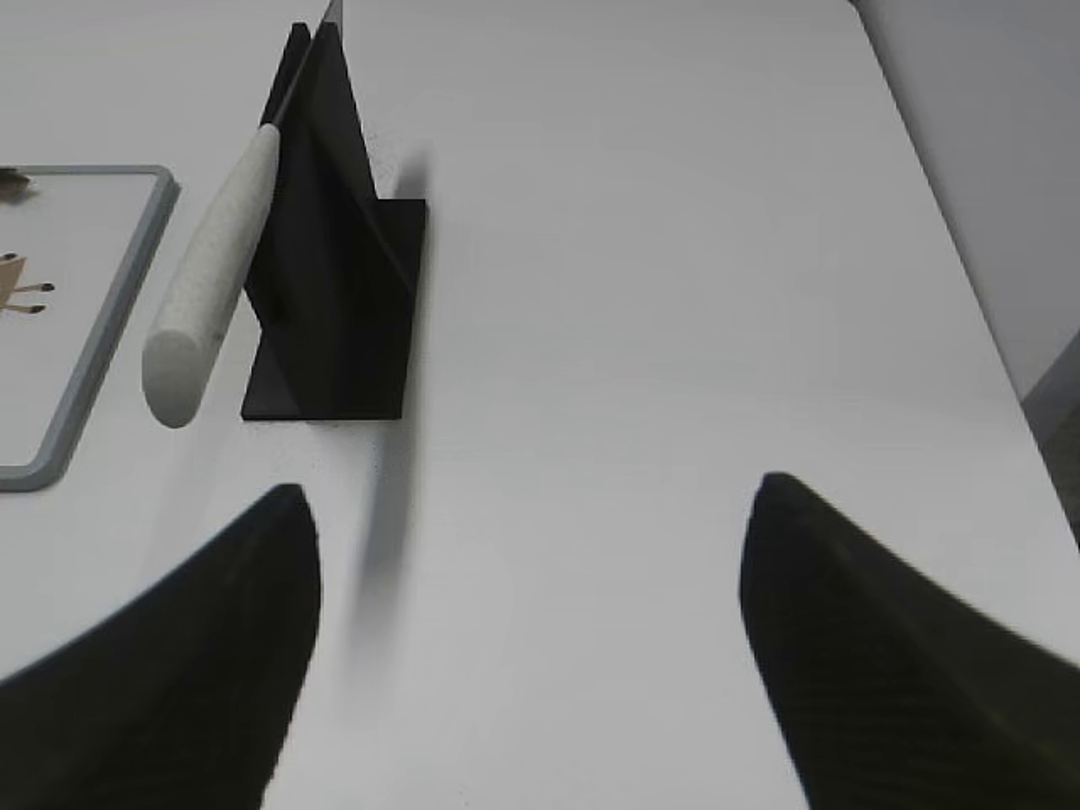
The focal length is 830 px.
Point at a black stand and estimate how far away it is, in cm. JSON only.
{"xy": [334, 265], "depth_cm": 42.2}
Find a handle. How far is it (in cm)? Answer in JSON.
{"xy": [193, 319], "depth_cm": 26.9}
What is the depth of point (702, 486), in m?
0.414
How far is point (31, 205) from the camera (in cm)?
52.0
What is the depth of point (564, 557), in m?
0.391
